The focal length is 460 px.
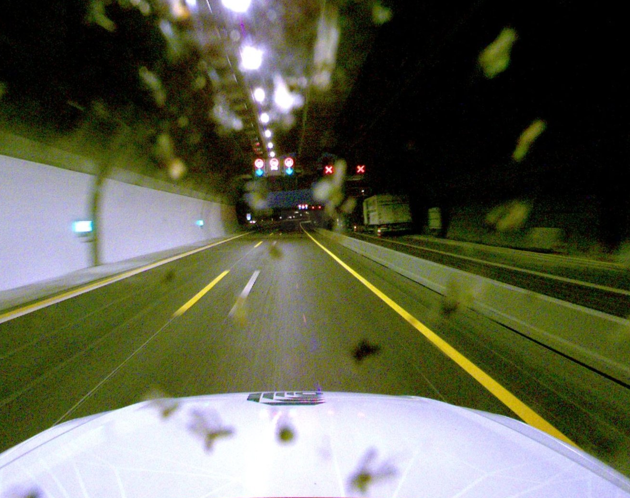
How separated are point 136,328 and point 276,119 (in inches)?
957

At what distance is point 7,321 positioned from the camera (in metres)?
6.94

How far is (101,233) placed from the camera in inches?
618

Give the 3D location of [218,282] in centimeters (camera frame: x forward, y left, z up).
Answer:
(1135, 242, -79)

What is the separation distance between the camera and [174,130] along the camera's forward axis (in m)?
18.8

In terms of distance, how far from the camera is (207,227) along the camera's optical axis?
120ft

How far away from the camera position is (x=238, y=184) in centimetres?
4535

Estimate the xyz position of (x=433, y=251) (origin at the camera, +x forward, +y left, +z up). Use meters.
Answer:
(20.14, -4.86, -0.07)

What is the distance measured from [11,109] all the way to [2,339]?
5.71 meters

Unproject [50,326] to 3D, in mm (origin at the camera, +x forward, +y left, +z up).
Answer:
(6662, 3941, -1125)

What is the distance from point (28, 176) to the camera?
1081 cm

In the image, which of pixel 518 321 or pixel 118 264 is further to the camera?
pixel 118 264

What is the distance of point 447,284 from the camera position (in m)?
8.86

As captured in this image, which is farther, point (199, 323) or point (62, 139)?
point (62, 139)

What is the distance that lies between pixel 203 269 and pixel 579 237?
515 inches

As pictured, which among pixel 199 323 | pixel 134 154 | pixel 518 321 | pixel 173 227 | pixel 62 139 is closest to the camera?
pixel 518 321

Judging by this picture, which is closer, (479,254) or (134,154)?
(134,154)

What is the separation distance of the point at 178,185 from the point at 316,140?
29.6 ft

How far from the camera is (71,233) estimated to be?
1343 centimetres

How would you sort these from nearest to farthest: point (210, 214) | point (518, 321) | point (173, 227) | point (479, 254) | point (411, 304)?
point (518, 321) < point (411, 304) < point (479, 254) < point (173, 227) < point (210, 214)

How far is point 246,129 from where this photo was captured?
1110 inches

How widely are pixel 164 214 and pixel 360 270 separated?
14148 mm

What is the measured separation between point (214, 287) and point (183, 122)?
1099cm
